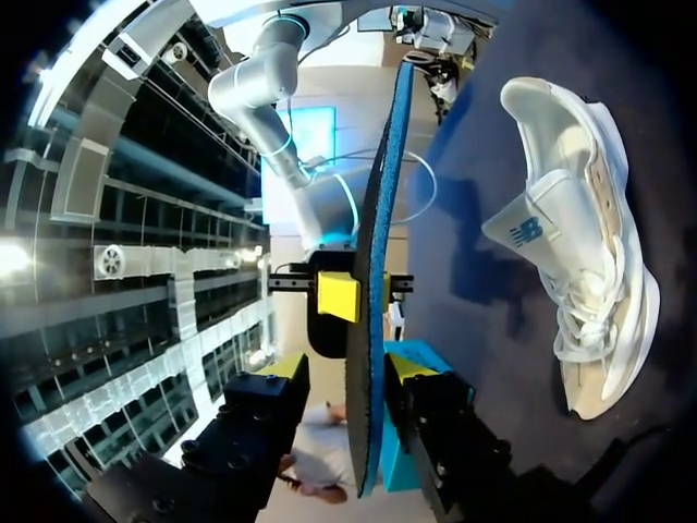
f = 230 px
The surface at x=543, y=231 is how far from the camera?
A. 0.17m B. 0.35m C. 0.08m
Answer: C
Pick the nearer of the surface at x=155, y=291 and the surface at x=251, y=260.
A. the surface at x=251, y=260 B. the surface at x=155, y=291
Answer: B
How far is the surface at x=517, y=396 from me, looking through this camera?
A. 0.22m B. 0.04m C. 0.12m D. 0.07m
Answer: A
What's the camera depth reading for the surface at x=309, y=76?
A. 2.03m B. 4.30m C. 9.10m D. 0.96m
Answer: A
